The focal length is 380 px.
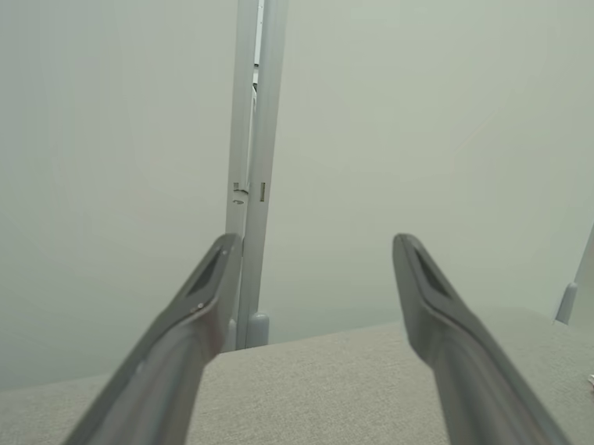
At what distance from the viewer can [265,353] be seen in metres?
0.441

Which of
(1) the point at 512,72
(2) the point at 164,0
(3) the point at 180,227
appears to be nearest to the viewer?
(2) the point at 164,0

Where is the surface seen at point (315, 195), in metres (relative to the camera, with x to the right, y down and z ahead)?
(0.034, -0.051, 0.718)

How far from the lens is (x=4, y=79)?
0.473 metres

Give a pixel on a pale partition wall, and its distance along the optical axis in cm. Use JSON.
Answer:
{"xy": [33, 151], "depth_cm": 51.0}

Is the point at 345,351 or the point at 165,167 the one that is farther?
the point at 165,167

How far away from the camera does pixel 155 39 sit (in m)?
0.531

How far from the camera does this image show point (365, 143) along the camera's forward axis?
2.386 ft

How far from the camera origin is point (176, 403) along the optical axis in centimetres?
6.7

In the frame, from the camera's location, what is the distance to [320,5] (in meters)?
0.615

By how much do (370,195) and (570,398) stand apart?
1.534 ft

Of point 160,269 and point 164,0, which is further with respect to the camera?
point 160,269

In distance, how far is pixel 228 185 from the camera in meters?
0.641

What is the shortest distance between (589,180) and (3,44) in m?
1.339

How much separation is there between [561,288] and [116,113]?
1.304 m

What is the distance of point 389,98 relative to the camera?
0.718m

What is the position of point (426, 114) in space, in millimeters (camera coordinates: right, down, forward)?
(259, -218, 764)

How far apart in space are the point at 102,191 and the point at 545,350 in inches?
25.93
